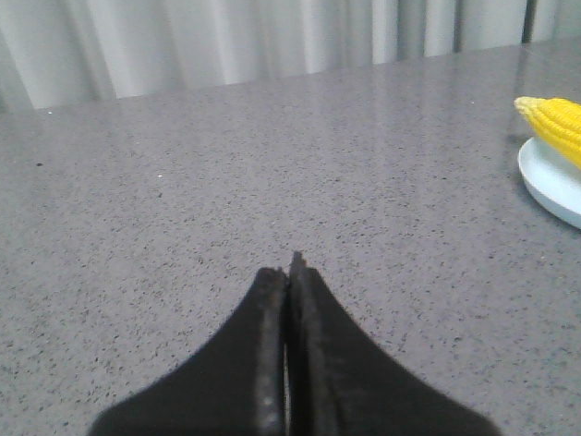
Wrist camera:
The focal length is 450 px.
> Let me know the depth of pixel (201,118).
~60.6cm
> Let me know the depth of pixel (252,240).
~37.1cm
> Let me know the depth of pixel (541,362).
~25.4cm
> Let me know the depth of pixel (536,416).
~23.0cm
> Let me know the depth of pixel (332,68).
~72.5cm
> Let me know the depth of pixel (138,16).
~64.2cm
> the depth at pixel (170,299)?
~32.5cm
